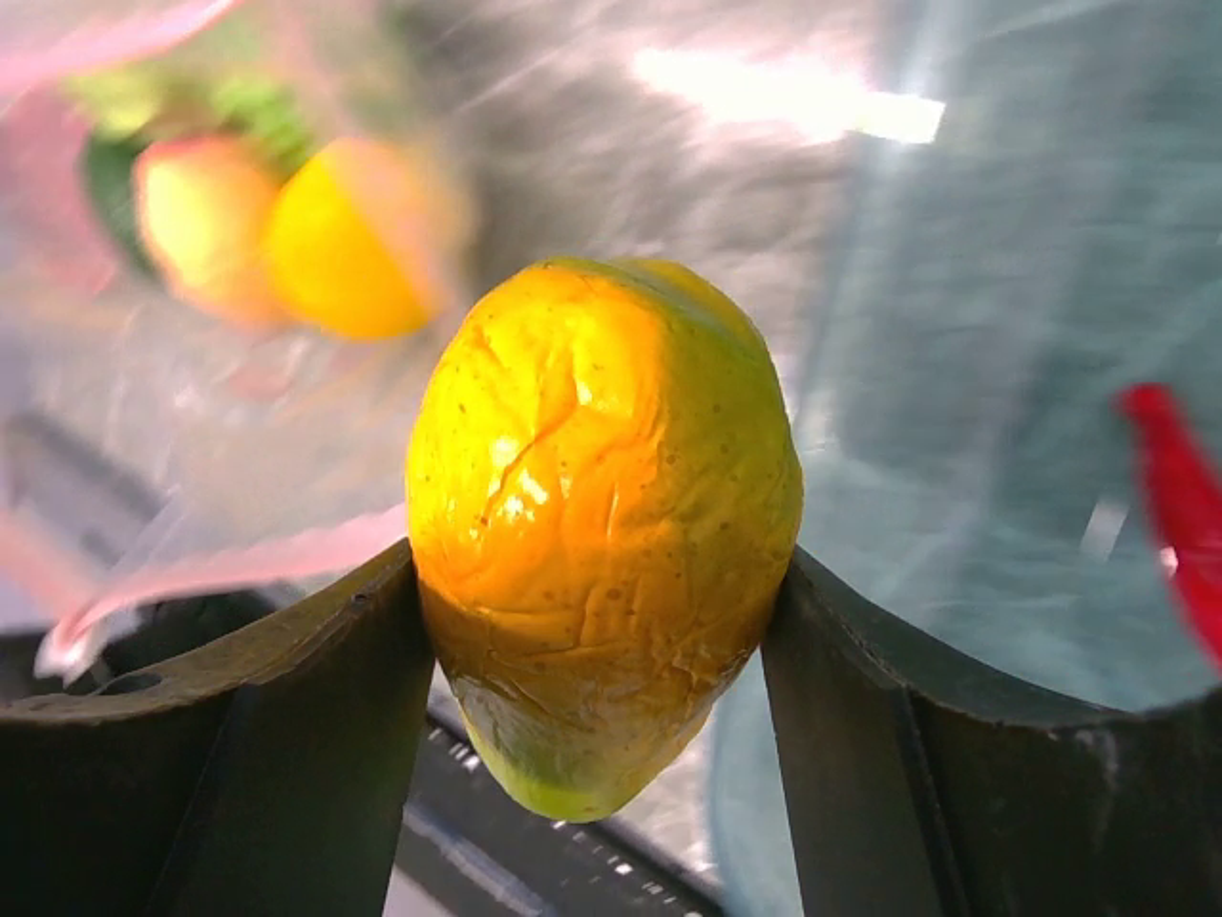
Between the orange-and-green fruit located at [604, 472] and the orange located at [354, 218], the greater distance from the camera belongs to the orange.
